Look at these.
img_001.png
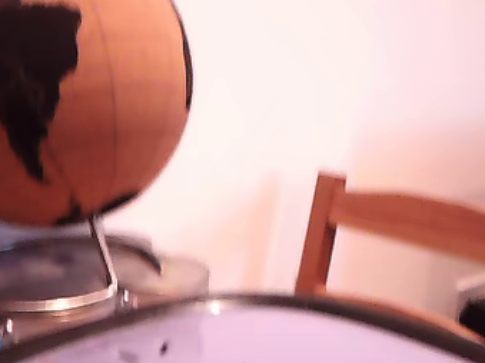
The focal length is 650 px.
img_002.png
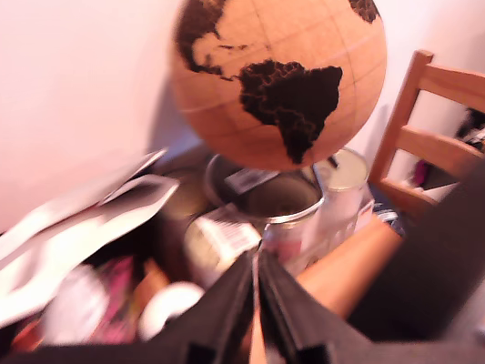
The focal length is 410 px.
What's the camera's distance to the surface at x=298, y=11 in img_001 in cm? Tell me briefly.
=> 87.4 cm or so.
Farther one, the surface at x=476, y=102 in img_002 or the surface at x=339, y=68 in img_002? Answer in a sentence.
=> I think the surface at x=476, y=102 in img_002.
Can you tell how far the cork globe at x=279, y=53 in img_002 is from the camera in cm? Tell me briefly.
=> 39.6 cm or so.
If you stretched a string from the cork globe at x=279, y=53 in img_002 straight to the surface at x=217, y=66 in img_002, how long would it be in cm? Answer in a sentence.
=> It comes to 6.4 cm.
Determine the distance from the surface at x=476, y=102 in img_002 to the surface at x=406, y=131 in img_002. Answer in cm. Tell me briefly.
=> Just about 15.1 cm.
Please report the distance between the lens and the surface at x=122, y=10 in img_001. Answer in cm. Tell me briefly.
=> Roughly 45.0 cm from the viewpoint.
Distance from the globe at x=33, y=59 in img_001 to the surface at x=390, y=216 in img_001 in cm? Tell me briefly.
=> About 47.0 cm apart.
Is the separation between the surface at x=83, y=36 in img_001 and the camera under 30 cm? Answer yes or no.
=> no
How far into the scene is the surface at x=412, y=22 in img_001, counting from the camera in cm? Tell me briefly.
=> Estimated at 97.9 cm.
